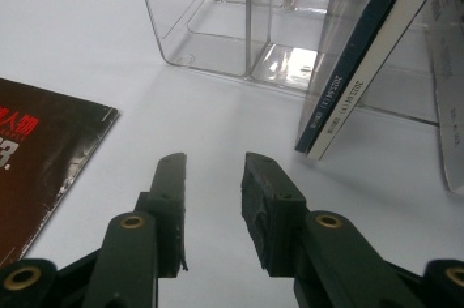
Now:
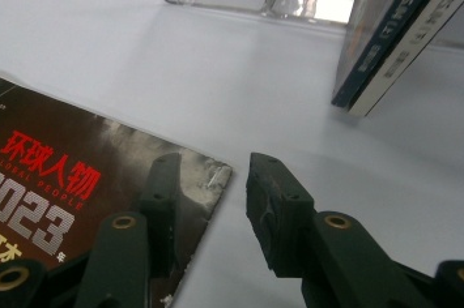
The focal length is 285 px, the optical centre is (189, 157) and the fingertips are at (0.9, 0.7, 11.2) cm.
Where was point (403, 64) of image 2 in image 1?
[337, 125]
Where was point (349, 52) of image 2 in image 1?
[306, 112]
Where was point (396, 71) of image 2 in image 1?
[334, 129]
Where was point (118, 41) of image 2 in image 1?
[126, 90]
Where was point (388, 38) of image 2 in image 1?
[326, 108]
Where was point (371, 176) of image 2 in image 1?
[325, 206]
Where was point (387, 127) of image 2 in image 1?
[336, 169]
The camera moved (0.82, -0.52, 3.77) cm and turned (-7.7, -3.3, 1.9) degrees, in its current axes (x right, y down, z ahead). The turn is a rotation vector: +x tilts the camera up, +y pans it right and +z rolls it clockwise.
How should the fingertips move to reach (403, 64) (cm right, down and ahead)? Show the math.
In image 1: (337, 125)
Lens distortion: small
Without the rotation = (337, 125) rotated by (7.7, 3.3, -1.9) degrees = (361, 78)
Parallax in x = 361 - 403 = -42 px
Pixels from centre = 361 - 189 = 172 px
Depth = (focal length * move right - pixels from centre * move ahead) / parallax = (285 * 0.82 - 172 * 3.77) / (-42) = (233.7 - 648.44) / (-42) = -414.74 / (-42) = 9.9 cm
Right of the camera = (x - centre x) * depth / focal length = (403 - 189) * 9.9 / 285 = 7.4 cm
Down from the camera = (y - centre y) * depth / focal length = (64 - 157) * 9.9 / 285 = -3.2 cm
Offset = (right, down, depth) - fingertips = (7.4, -3.2, 9.9) - (0.9, 0.7, 11.2) = (6.5, -3.9, -1.3) cm
Between the fingers? no
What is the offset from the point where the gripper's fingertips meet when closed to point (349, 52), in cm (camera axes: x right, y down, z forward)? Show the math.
In image 1: (306, 112)
Lens distortion: small
Without the rotation = (306, 112) rotated by (7.7, 3.3, -1.9) degrees = (328, 65)
Parallax in x = 328 - 349 = -21 px
Pixels from centre = 328 - 189 = 139 px
Depth = (focal length * move right - pixels from centre * move ahead) / parallax = (285 * 0.82 - 139 * 3.77) / (-21) = (233.7 - 524.03) / (-21) = -290.33 / (-21) = 13.8 cm
Right of the camera = (x - centre x) * depth / focal length = (349 - 189) * 13.8 / 285 = 7.7 cm
Down from the camera = (y - centre y) * depth / focal length = (52 - 157) * 13.8 / 285 = -5.1 cm
Offset = (right, down, depth) - fingertips = (7.7, -5.1, 13.8) - (0.9, 0.7, 11.2) = (6.8, -5.8, 2.6) cm
Between the fingers? no
